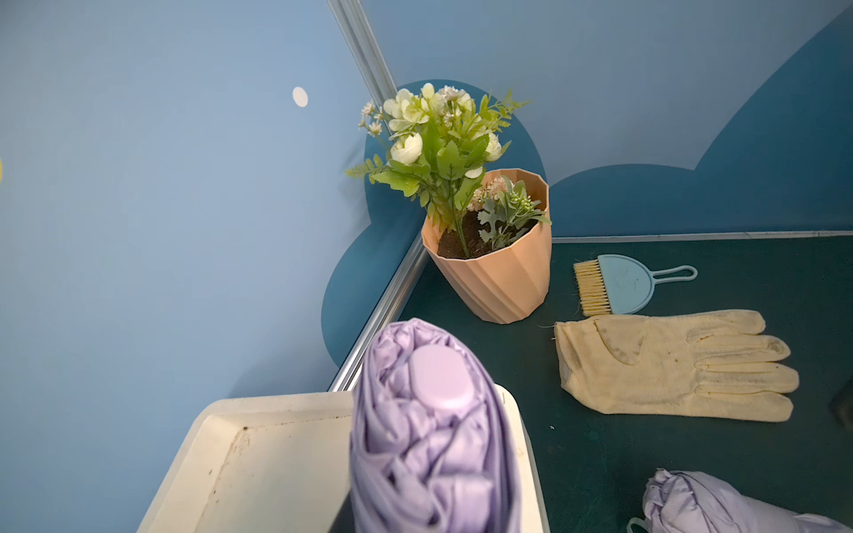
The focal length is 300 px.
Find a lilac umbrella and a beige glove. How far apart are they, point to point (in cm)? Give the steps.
Lilac umbrella: at (433, 469), depth ~ 6.5 cm
Beige glove: at (688, 365), depth ~ 37.9 cm
Difference across the image ~ 34.3 cm
Depth difference = 37.9 - 6.5 = 31.4 cm
Straight-line distance = sqrt(difference across the image**2 + depth difference**2) = sqrt(34.3**2 + 31.4**2) = 46.5 cm
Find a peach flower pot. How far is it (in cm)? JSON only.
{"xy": [499, 282], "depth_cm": 43.0}
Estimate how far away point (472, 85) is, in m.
0.492
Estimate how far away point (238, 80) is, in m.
0.376
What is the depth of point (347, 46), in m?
0.491
